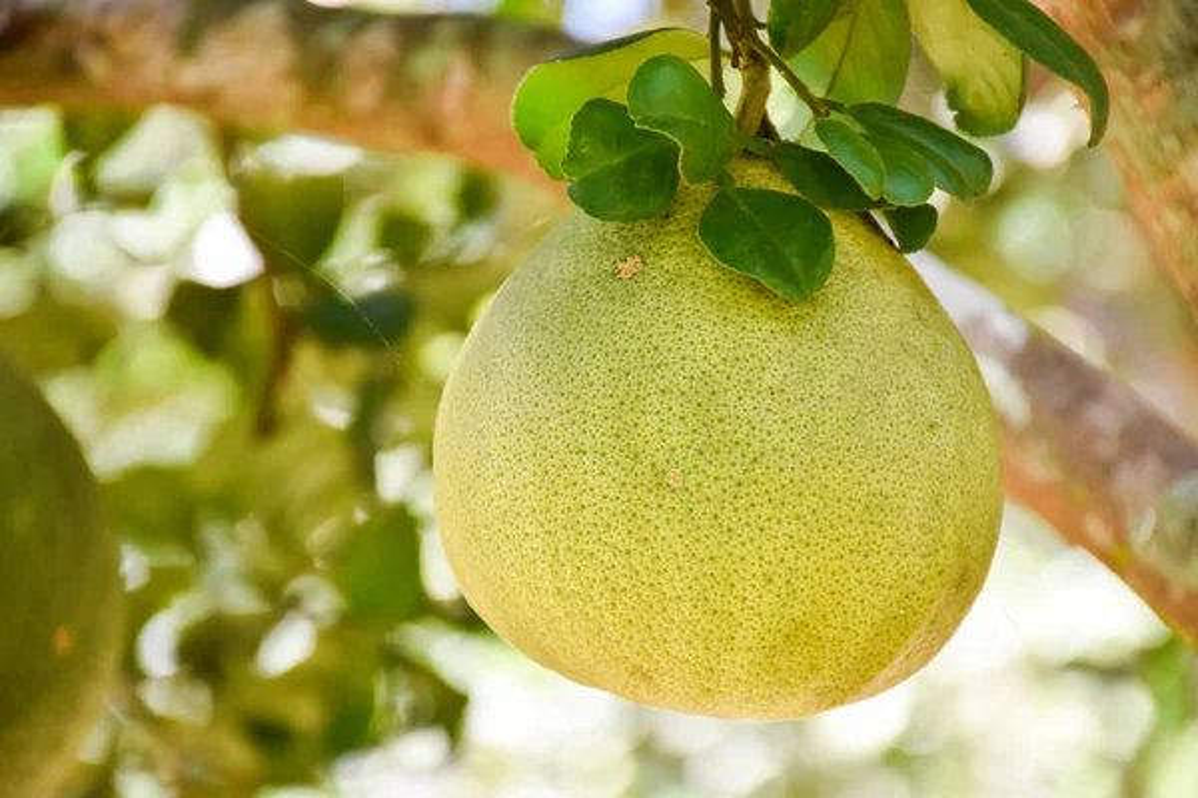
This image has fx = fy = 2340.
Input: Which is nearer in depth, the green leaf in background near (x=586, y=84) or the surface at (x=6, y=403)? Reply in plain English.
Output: In the depth comparison of the green leaf in background near (x=586, y=84) and the surface at (x=6, y=403), the closer one is the green leaf in background near (x=586, y=84).
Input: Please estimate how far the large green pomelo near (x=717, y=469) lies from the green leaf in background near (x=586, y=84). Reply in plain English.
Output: The segment joining the large green pomelo near (x=717, y=469) and the green leaf in background near (x=586, y=84) has a length of 14.7cm.
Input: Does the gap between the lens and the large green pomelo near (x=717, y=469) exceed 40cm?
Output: yes
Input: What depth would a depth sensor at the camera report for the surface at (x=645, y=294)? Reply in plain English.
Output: Seen from the camera, the surface at (x=645, y=294) lies at a depth of 65.7cm.
